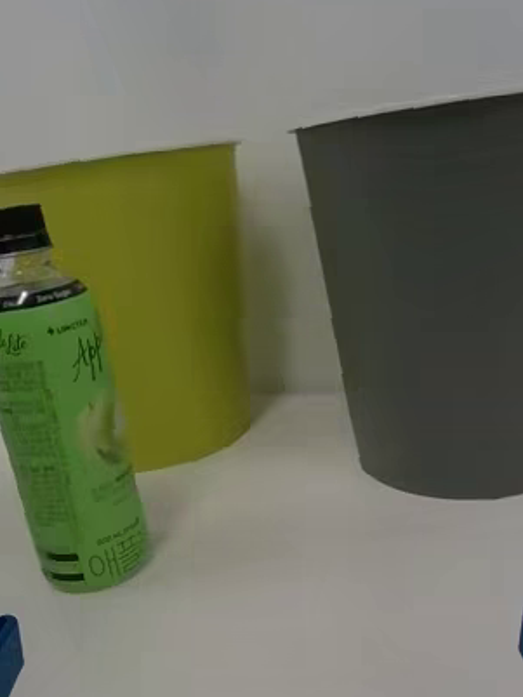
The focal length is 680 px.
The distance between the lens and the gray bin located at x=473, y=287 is 0.376 meters.
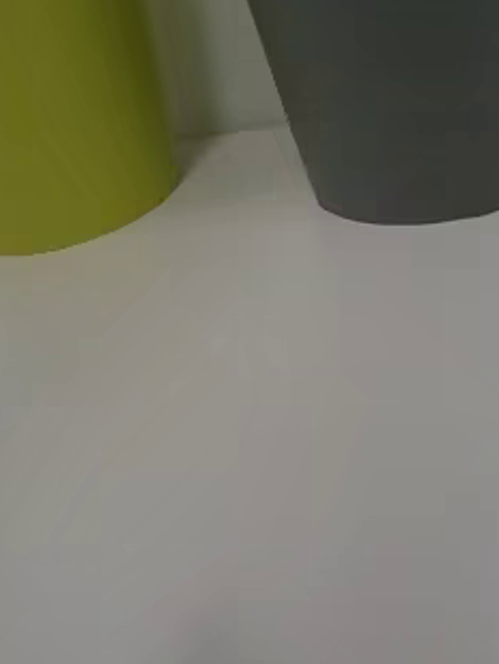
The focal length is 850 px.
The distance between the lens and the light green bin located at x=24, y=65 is 0.471 meters.
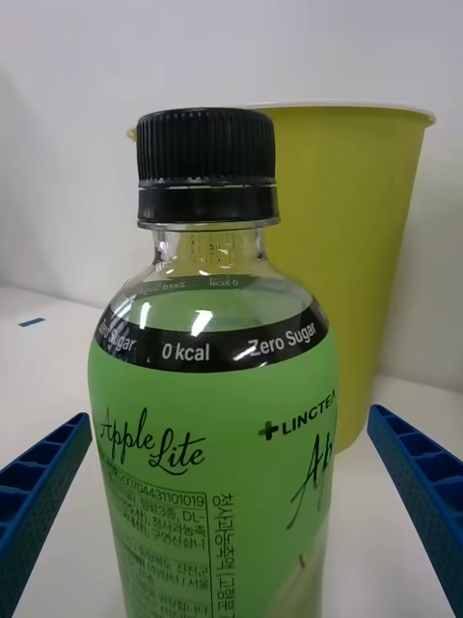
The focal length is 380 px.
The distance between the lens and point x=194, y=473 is 0.074 meters.
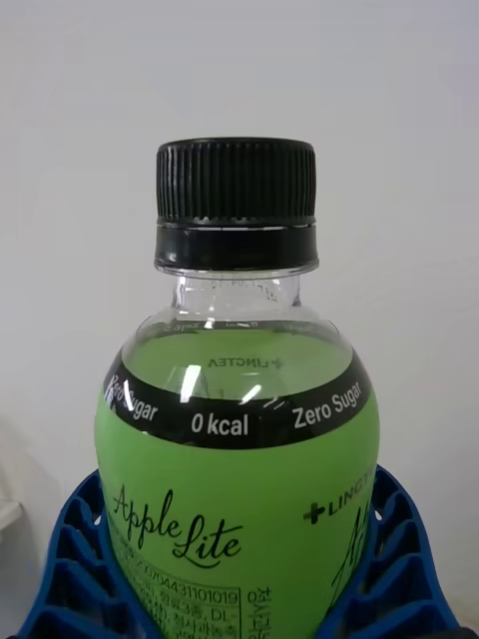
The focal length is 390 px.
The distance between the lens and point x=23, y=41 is 0.363 meters.
